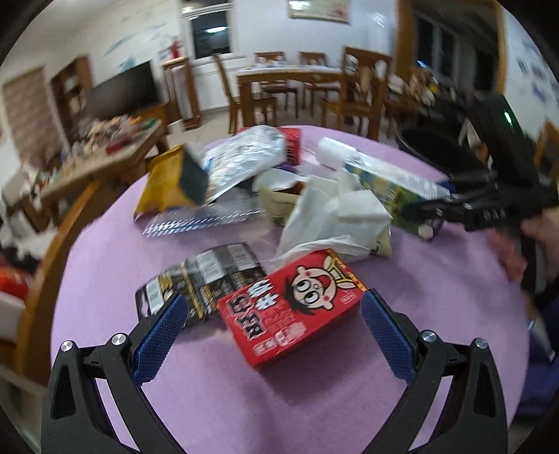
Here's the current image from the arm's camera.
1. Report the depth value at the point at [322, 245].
14.6 centimeters.
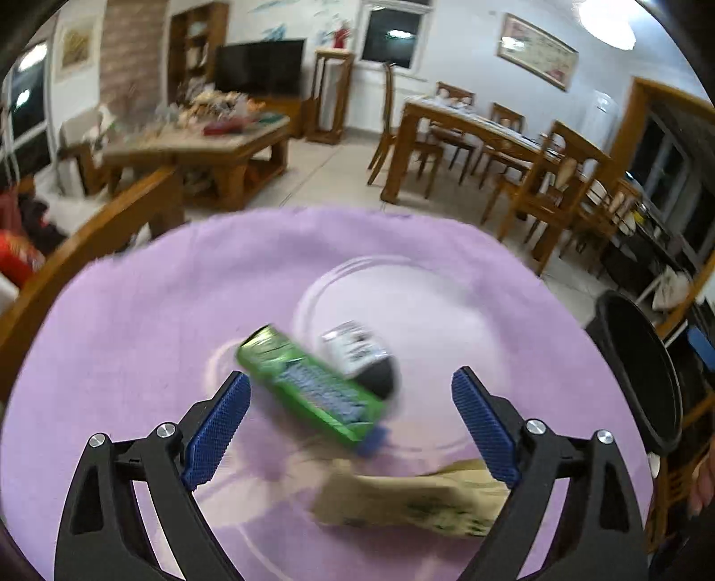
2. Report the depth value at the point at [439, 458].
13.6 centimeters.
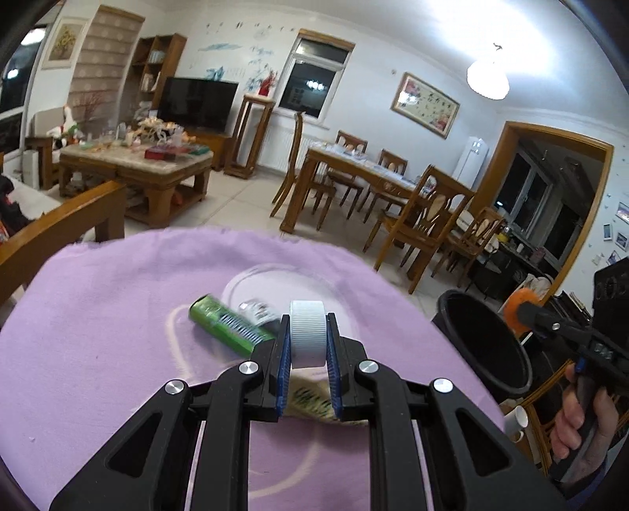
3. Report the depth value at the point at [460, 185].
141.1 centimeters.
